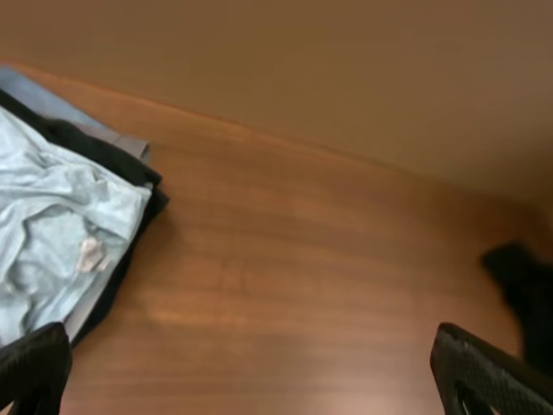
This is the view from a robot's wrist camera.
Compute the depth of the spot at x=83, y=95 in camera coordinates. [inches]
About 22.8 inches from the camera.
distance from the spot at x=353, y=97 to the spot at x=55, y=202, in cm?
About 50.3 centimeters apart.
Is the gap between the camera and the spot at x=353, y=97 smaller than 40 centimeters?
no
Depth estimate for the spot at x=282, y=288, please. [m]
Close to 0.574 meters.
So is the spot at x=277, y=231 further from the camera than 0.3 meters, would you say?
yes
